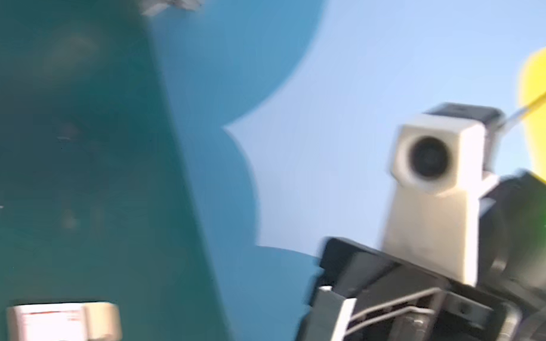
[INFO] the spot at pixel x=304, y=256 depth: 69.2 cm
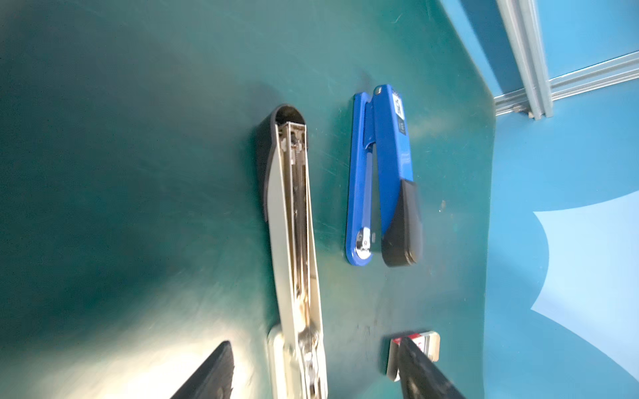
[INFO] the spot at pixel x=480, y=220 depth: 49.8 cm
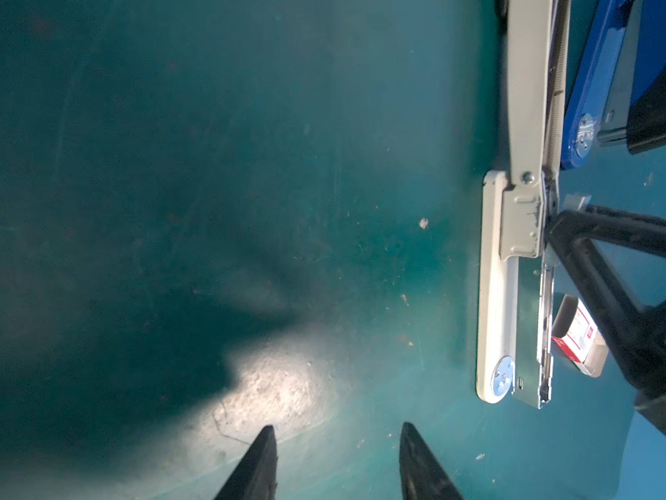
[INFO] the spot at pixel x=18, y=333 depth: 7.6 cm
